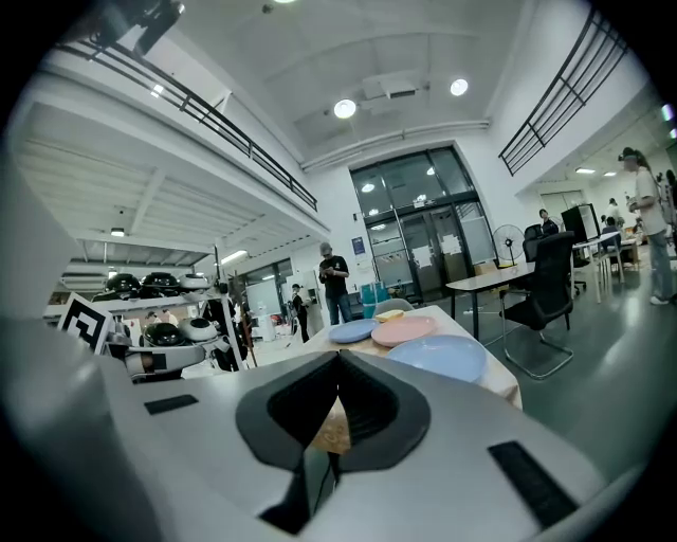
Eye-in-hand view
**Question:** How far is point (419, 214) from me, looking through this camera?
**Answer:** Roughly 13.1 feet.

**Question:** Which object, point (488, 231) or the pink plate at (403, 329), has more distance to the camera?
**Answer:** Point (488, 231).

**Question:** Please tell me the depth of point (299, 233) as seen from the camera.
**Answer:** Roughly 13.7 feet.

